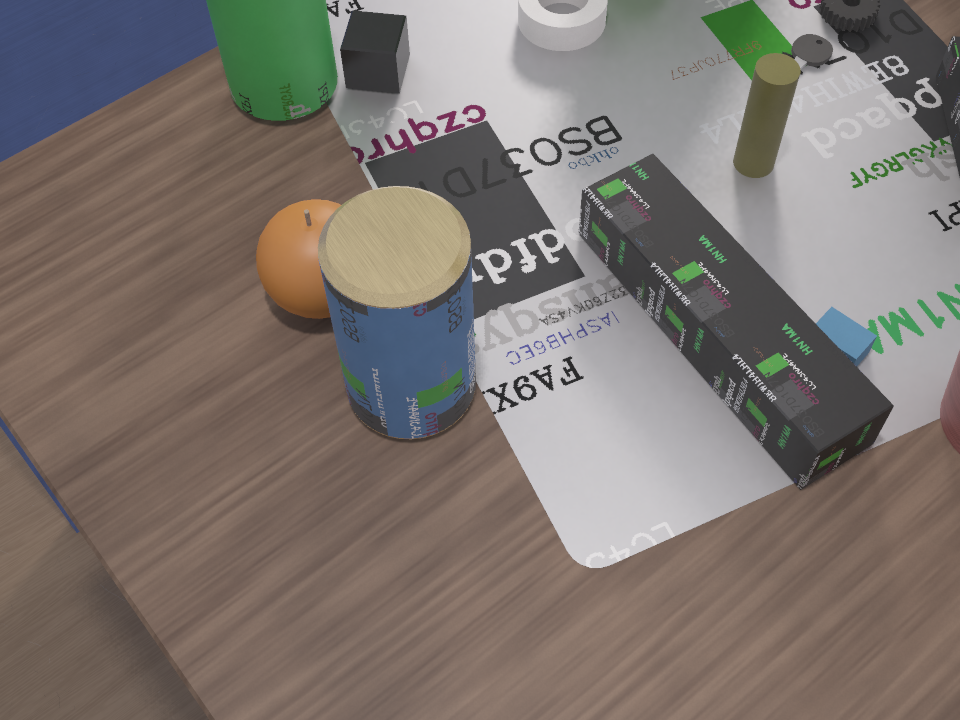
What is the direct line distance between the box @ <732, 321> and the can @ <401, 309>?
17.9 cm
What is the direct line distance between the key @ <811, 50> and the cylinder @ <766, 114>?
12.0 cm
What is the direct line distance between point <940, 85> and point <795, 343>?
24.3 cm
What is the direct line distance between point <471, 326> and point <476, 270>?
10.4 cm
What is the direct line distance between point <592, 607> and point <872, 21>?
42.8 cm
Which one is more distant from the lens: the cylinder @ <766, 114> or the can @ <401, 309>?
The cylinder
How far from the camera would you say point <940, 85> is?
72.2 cm
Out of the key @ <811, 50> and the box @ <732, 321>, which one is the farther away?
The key
